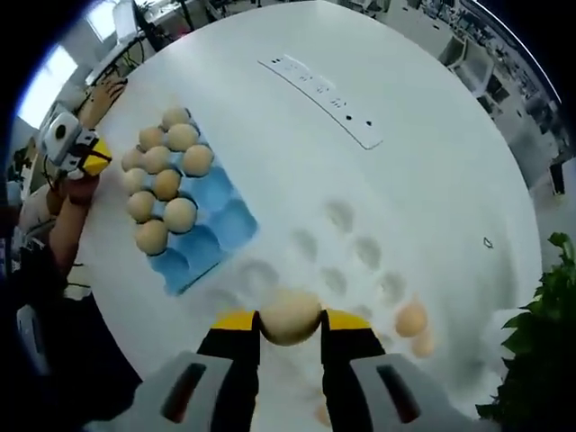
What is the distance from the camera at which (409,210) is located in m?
0.165

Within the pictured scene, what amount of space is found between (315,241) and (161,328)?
0.646ft

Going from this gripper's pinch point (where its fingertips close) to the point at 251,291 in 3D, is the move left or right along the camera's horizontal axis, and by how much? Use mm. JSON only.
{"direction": "left", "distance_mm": 47}

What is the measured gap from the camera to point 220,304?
0.156 m

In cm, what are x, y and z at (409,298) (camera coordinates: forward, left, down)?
(15.1, -11.6, 7.5)

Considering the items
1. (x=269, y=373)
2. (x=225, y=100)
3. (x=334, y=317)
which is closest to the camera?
(x=334, y=317)

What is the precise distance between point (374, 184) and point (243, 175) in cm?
12.8

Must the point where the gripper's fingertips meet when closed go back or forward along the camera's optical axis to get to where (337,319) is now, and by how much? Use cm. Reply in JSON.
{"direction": "back", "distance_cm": 3.5}

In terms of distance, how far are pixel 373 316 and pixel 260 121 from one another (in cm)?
23.0

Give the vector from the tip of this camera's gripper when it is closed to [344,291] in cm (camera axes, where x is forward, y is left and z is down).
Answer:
(2.8, -3.5, 0.5)

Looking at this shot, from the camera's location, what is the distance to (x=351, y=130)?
180 millimetres

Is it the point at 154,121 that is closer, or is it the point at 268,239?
the point at 268,239

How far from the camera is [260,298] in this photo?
15.7cm

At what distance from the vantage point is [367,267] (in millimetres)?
158

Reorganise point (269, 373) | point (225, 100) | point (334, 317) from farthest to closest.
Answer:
point (225, 100), point (269, 373), point (334, 317)

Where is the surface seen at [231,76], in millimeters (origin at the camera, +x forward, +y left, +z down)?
(201, 85, -210)

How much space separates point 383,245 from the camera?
0.160m

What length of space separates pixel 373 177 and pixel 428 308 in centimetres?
15.2

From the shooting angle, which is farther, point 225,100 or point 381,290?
point 225,100

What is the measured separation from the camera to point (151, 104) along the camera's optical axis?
20.3 cm

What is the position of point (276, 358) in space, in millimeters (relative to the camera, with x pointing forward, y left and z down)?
(147, 14, 129)

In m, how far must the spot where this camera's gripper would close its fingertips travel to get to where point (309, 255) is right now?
0.044

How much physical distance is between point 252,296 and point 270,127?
0.555ft

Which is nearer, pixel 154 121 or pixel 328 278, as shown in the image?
pixel 328 278

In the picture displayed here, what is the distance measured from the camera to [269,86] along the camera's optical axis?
193 mm

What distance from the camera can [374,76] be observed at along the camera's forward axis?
0.649ft

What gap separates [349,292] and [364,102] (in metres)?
0.217
